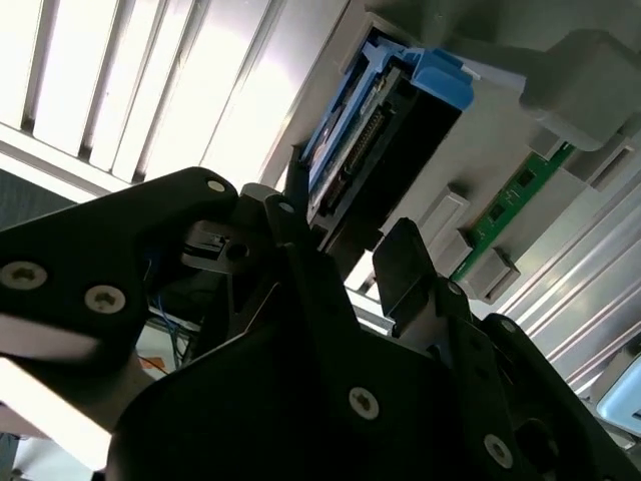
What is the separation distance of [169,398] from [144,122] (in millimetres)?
255

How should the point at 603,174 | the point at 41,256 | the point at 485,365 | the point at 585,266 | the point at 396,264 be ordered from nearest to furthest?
1. the point at 41,256
2. the point at 485,365
3. the point at 396,264
4. the point at 603,174
5. the point at 585,266

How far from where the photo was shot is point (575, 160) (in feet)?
0.882

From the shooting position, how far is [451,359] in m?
0.087

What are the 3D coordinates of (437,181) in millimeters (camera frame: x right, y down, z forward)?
(83, -40, 281)

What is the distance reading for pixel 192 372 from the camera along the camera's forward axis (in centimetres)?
6.6

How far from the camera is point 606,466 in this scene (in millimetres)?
81

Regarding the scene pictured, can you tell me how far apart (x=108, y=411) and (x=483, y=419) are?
0.211 feet

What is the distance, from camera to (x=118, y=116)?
270 millimetres

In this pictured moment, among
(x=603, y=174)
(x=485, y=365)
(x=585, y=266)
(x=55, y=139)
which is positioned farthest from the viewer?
(x=585, y=266)

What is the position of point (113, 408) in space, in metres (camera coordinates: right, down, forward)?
(-0.033, 0.027, 0.062)

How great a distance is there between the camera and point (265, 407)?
0.066 metres

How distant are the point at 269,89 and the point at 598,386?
0.382 metres

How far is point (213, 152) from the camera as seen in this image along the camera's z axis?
0.282m

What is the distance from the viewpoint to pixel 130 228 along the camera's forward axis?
8.1 centimetres

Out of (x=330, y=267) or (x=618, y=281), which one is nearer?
(x=330, y=267)

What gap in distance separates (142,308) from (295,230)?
50 millimetres

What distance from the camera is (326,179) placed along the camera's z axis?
0.477 ft

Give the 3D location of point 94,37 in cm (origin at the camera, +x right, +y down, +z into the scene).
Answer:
(-14.1, -12.5, 24.5)

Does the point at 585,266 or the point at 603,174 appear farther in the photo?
the point at 585,266

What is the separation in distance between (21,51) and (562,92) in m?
0.303

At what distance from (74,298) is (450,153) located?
25.3 centimetres
